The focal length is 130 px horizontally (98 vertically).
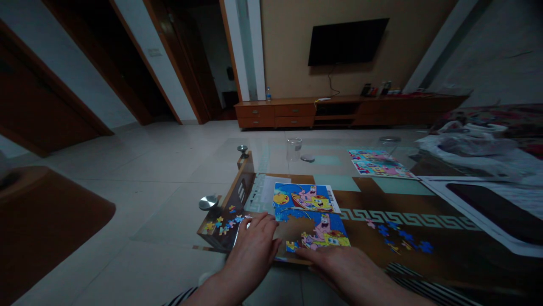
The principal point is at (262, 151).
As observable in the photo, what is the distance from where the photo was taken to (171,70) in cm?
166.8

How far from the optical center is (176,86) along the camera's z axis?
1.845 metres

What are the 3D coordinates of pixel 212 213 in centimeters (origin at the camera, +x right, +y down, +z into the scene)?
(-16.0, 26.1, 42.1)

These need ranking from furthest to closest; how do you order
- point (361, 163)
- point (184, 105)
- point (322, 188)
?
point (184, 105)
point (361, 163)
point (322, 188)

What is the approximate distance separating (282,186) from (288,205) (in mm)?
77

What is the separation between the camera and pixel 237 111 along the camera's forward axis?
1622 mm

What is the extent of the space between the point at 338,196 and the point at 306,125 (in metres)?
1.193

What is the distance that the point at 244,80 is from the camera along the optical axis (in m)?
1.696

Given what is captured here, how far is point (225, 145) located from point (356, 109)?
157.8 cm

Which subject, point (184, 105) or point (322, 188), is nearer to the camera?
point (322, 188)

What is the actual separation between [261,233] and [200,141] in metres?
1.691

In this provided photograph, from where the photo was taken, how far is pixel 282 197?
0.366 m

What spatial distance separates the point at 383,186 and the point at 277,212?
0.329m

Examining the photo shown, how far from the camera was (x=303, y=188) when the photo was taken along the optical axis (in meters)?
0.392

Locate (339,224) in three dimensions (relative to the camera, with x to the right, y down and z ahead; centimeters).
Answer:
(17.1, 21.5, 29.4)

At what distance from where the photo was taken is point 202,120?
2.355 m

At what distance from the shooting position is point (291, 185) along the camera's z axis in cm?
40.2

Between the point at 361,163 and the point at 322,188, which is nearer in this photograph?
the point at 322,188

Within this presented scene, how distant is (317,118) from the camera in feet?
5.129

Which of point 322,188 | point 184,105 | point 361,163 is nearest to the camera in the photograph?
point 322,188

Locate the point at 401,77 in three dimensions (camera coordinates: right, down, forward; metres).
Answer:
(1.573, -1.112, 1.499)

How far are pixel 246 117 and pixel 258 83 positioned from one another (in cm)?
60.2
